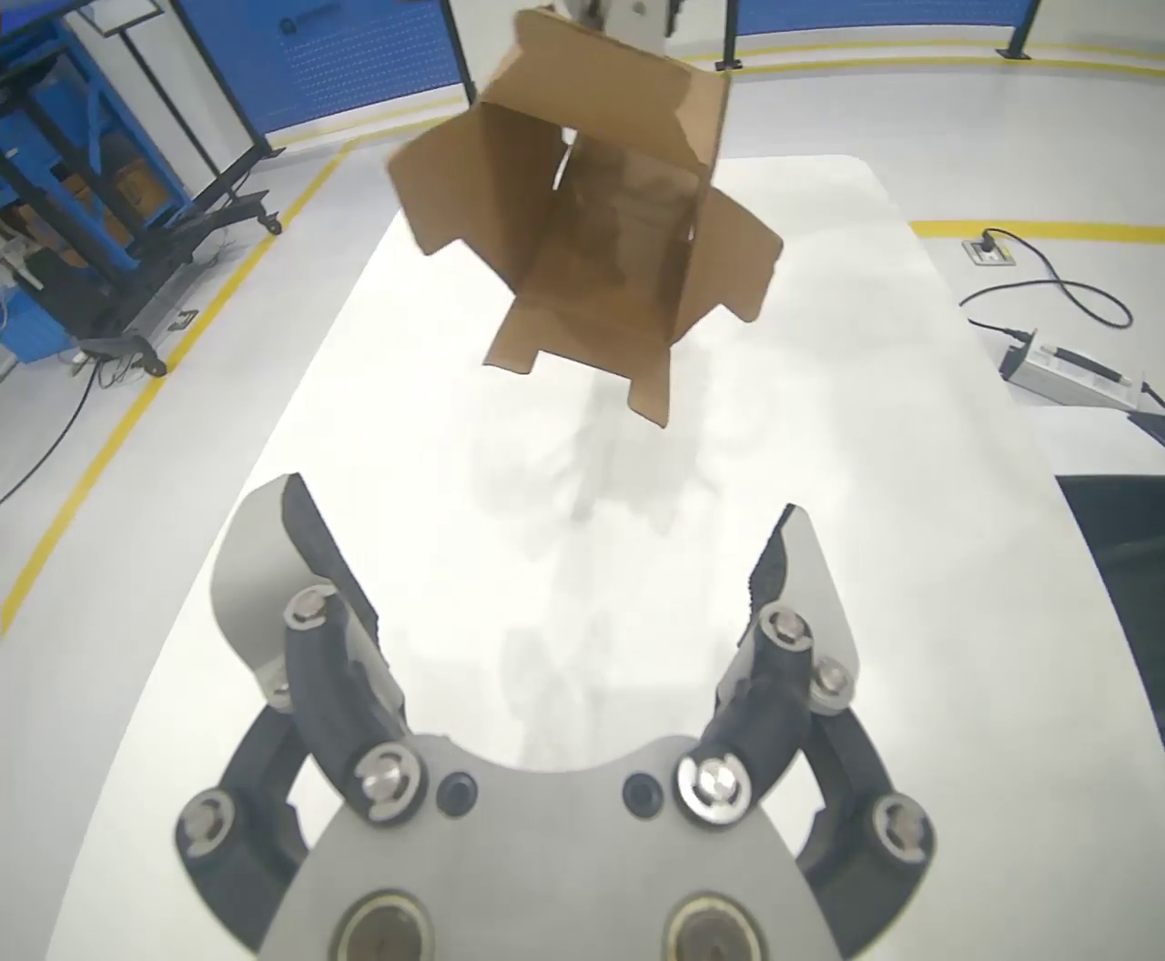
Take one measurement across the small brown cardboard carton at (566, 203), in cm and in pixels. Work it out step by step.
True size ≈ 12.3 cm
Endpoints: (403, 145), (770, 277)
Size in the image = √((770 - 403)² + (277 - 145)²) = 390 px
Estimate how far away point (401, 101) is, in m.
2.543
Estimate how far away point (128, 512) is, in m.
1.267
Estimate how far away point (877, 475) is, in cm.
28.0
